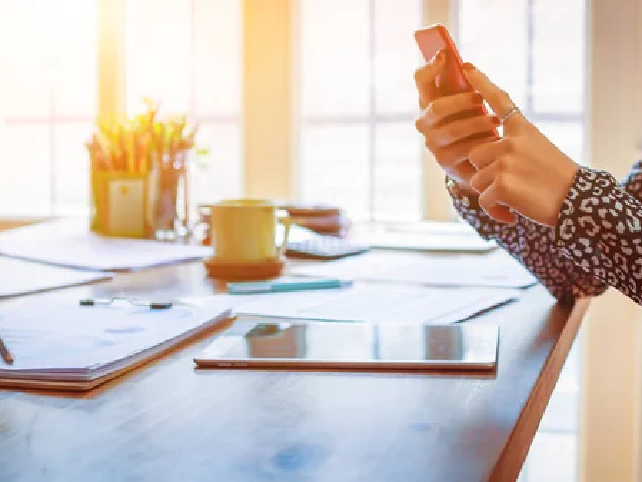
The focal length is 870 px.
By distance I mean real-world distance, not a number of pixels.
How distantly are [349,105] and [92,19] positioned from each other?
3.52ft

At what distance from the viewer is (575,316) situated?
1106 millimetres

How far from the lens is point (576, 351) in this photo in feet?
8.30

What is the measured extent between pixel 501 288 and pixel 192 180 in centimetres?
88

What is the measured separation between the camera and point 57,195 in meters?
3.39

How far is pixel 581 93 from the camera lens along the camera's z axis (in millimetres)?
2534

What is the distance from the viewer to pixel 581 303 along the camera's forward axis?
3.85 ft

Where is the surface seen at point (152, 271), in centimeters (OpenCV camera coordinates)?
(-26, 5, 137)

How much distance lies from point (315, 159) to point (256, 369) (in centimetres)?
218

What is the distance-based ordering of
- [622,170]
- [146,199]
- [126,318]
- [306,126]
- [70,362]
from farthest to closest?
[306,126] > [622,170] > [146,199] > [126,318] > [70,362]

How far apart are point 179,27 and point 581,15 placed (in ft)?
4.56

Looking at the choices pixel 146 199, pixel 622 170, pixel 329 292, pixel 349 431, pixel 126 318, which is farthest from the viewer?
pixel 622 170

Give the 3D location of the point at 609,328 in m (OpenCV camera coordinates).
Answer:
(0.80, 0.24, 2.38)

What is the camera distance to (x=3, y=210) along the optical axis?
11.2 ft

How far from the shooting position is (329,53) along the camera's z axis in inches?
112

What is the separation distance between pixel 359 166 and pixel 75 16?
4.12ft

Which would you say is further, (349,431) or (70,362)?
(70,362)

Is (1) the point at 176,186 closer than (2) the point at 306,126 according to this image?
Yes

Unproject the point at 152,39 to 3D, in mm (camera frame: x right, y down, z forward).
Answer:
(-604, -722, 3128)

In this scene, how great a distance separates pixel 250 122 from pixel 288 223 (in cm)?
154

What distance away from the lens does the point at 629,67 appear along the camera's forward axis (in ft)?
7.70

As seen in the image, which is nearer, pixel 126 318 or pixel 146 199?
pixel 126 318

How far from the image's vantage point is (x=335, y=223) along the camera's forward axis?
1867mm
